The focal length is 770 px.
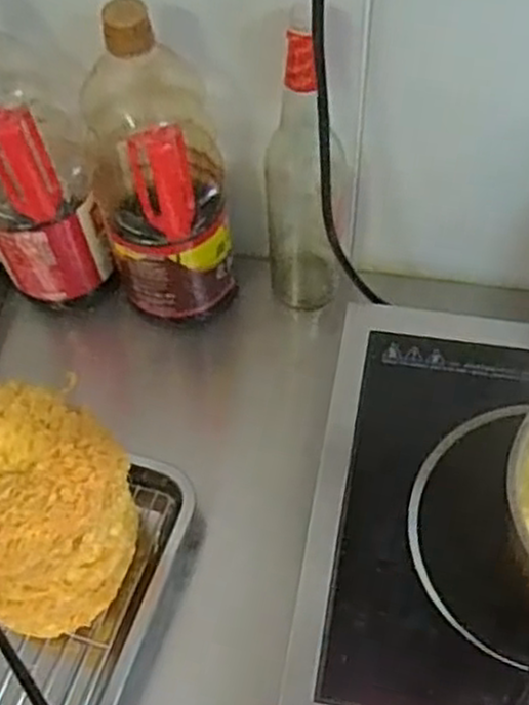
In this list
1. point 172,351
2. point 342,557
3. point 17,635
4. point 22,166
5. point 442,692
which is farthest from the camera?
point 172,351

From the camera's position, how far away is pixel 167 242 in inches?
27.23

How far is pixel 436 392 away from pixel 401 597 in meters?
0.17

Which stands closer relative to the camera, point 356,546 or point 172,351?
point 356,546

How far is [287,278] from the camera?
2.596 feet

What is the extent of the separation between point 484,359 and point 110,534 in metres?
0.32

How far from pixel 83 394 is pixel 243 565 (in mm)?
286

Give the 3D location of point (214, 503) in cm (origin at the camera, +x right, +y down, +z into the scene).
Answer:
(-4.6, 14.4, 71.0)

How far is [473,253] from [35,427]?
1.486ft

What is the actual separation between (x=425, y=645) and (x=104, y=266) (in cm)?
47.7

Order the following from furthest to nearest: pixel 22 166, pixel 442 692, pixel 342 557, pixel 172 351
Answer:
1. pixel 172 351
2. pixel 22 166
3. pixel 342 557
4. pixel 442 692

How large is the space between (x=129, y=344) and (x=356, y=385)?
0.31 meters

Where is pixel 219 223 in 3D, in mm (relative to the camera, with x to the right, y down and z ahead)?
(-39, -111, 713)

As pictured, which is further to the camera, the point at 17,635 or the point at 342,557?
the point at 17,635

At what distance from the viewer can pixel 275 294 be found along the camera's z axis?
81.1cm

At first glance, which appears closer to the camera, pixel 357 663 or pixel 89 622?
pixel 357 663

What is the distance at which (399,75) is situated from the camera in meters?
0.63

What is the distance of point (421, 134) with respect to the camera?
0.67 metres

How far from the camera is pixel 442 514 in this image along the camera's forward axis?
0.55 meters

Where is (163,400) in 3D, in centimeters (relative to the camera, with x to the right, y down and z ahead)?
(-11.4, 5.7, 87.5)

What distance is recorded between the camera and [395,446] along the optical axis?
58.9cm

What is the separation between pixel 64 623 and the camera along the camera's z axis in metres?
0.59

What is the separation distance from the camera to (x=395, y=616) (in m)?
0.52
